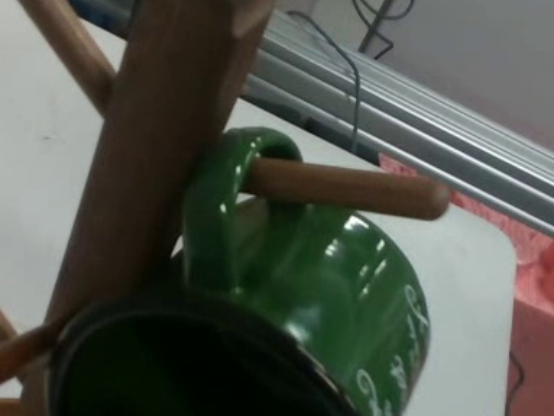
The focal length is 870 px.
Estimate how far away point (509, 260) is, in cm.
69.7
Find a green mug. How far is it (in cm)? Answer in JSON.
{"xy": [282, 329], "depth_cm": 18.9}
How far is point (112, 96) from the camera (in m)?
0.19
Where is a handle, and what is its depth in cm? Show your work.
Position in the image: (214, 187)
Opposite edges: (187, 284), (265, 128)
Span in the image = √((265 - 187)² + (284 - 128)²) = 174 px
Physical span ≈ 4.1 cm
Depth = focal length · physical span / span in the image = 870 · 4.1 / 174 = 20.5 cm
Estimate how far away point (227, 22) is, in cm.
16.8
